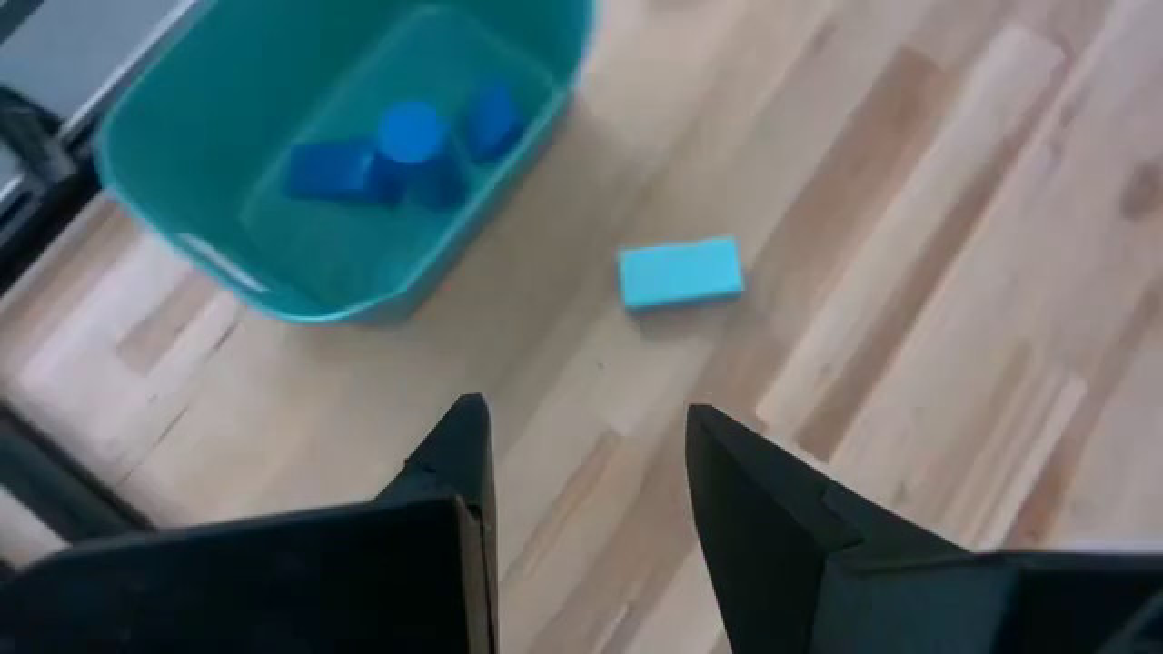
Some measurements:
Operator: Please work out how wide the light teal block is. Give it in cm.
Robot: 3.2 cm
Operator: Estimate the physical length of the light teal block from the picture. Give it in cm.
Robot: 6.2 cm
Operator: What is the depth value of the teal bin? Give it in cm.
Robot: 27.7 cm
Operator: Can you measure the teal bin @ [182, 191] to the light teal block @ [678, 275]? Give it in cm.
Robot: 24.3 cm
